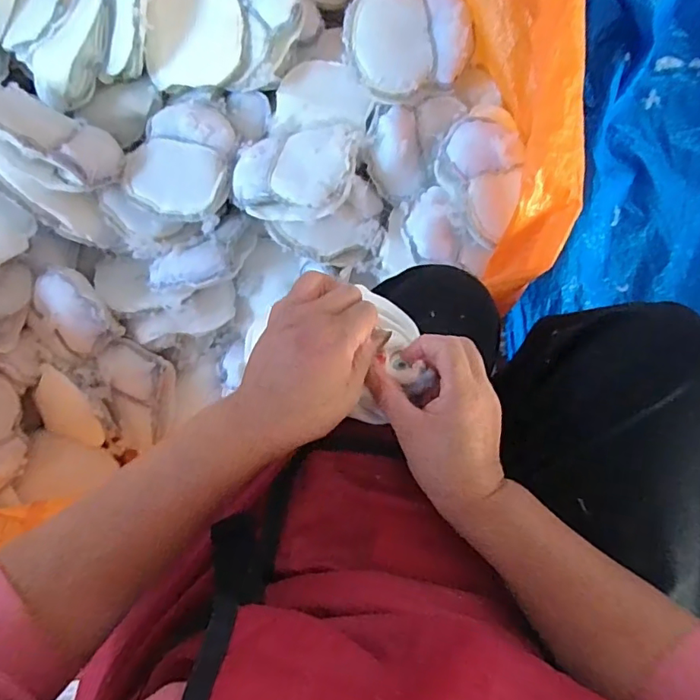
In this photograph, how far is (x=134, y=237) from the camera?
2.283ft

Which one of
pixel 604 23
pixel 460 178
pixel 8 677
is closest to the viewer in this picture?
pixel 8 677

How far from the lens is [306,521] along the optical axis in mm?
380

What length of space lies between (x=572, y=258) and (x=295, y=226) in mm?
437

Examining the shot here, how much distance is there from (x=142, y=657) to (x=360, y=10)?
72.5cm

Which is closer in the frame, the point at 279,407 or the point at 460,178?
the point at 279,407

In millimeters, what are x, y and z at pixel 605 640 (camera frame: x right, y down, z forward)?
(149, 169, 306)

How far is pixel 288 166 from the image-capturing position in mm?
685

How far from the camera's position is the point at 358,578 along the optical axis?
0.35 m

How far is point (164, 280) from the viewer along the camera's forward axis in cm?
71.4

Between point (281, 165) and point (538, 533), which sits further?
point (281, 165)

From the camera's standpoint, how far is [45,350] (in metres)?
0.74

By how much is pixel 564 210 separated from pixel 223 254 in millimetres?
433

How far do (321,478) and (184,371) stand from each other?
0.47m

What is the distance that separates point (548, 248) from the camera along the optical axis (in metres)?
0.59

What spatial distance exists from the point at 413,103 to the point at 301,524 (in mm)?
578

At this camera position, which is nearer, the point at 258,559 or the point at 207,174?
the point at 258,559

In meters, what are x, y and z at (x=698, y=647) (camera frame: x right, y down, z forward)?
(0.195, 0.167, 0.293)

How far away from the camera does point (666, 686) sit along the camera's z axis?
283 millimetres

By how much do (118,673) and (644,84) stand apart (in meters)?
1.06

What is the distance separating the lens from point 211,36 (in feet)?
2.37

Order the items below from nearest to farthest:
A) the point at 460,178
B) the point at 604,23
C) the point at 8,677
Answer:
the point at 8,677 < the point at 460,178 < the point at 604,23

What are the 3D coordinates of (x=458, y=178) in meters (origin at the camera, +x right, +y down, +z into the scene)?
(0.142, -0.223, 0.669)
